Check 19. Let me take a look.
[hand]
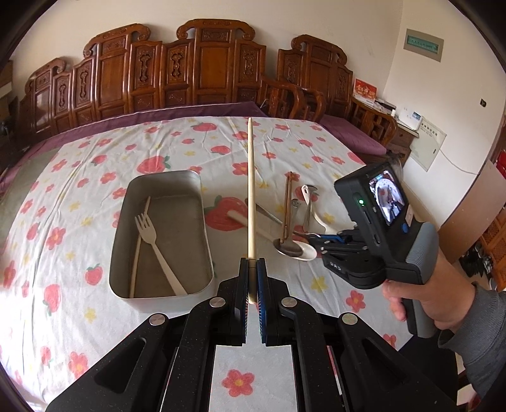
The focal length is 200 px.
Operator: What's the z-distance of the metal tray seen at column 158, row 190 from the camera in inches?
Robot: Approx. 12.3 inches.
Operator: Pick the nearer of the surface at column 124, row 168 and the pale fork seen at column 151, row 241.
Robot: The pale fork seen at column 151, row 241.
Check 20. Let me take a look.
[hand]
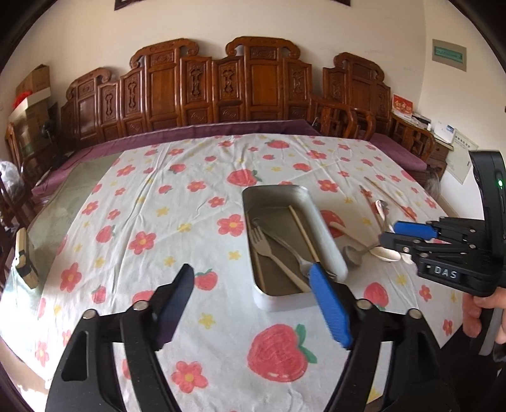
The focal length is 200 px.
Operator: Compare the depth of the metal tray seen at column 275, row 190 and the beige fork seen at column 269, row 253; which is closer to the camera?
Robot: The beige fork.
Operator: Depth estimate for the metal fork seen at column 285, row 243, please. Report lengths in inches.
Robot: Approx. 12.4 inches.
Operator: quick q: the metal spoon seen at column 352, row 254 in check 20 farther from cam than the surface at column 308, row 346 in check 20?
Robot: Yes.
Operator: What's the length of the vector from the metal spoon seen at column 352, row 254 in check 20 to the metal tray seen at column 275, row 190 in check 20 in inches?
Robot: Approx. 7.2 inches.
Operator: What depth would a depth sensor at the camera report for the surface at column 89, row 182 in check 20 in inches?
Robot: Approx. 18.7 inches.
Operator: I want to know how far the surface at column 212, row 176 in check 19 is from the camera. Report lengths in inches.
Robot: Approx. 15.4 inches.
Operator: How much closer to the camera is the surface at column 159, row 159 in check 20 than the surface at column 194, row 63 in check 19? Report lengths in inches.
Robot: 14.9 inches.
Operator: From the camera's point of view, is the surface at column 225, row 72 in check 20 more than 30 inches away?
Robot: Yes.
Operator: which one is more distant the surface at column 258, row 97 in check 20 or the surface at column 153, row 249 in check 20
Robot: The surface at column 258, row 97 in check 20.
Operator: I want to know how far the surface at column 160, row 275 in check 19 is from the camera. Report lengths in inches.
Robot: Approx. 9.1 inches.
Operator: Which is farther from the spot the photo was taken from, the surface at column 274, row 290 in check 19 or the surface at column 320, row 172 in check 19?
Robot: The surface at column 320, row 172 in check 19.
